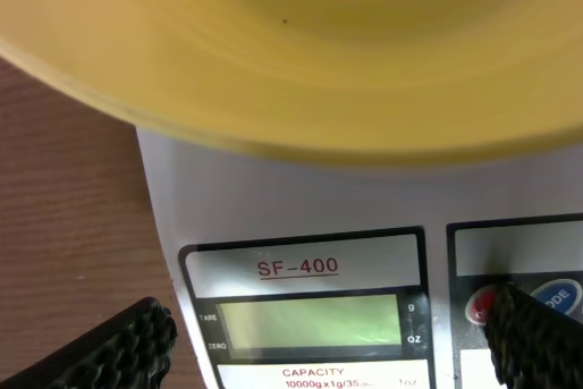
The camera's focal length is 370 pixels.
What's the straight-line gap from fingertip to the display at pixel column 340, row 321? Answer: 1.1 cm
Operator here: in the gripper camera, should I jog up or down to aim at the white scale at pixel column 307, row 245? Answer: Up
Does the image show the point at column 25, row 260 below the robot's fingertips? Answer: No
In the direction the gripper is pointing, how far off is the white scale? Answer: 1.0 cm
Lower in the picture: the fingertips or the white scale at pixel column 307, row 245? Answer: The fingertips
